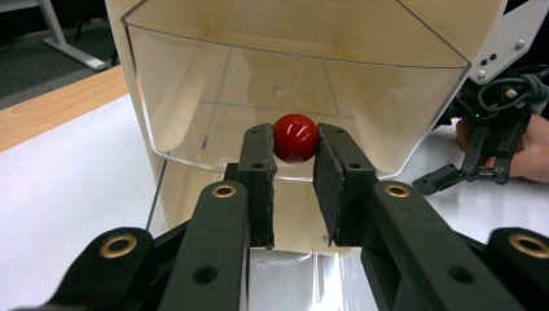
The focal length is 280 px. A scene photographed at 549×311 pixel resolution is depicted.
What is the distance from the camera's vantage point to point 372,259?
7.6 cm

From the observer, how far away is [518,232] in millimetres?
63

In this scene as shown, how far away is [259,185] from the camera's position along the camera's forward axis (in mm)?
79

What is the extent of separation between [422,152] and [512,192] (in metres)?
0.096

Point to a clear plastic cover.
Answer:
[194, 97]

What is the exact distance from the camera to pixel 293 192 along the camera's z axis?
24.1 cm

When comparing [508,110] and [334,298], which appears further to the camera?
[508,110]

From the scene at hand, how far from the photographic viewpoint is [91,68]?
157.6cm

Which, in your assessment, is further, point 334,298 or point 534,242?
point 334,298

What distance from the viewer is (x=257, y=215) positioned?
0.269 ft

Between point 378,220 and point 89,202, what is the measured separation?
0.237 m

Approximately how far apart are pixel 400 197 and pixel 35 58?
213.7 centimetres

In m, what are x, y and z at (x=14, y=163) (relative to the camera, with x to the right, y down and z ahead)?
(-0.230, 0.007, 0.247)

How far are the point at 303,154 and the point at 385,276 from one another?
2.00 inches

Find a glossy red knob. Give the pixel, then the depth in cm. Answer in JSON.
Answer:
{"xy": [295, 138], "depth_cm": 10.4}

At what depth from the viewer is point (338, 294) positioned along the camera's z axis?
0.197m

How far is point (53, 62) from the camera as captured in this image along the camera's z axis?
1581mm

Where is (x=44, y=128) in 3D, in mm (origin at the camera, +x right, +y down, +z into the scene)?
(-254, -30, 308)

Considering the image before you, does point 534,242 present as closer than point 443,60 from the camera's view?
Yes
